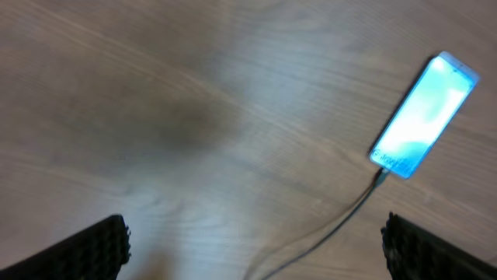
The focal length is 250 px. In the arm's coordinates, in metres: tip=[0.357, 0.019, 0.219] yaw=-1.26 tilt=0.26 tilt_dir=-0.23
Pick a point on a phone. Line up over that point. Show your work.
Phone: at (447, 81)
Spot straight below the gripper: (223, 124)
Error right in the picture ≈ 0.291 m
Error up in the picture ≈ 0.057 m
Picture right, in the arm's axes = (cos(yaw), sin(yaw)) = (cos(-1.26), sin(-1.26)) = (0.306, -0.952)
Picture up, in the arm's axes = (-sin(yaw), cos(yaw)) = (0.952, 0.306)
Move = error right * picture right + error up * picture up = 0.291 * (0.306, -0.952) + 0.057 * (0.952, 0.306) = (0.143, -0.260) m
Target = tip + move = (0.357, 0.019) + (0.143, -0.260) = (0.500, -0.241) m
Length of the move = sqrt(0.143^2 + (-0.260)^2) = 0.297 m
Lined up before moving (within 0.02 m)? 0.297 >= 0.02, so no
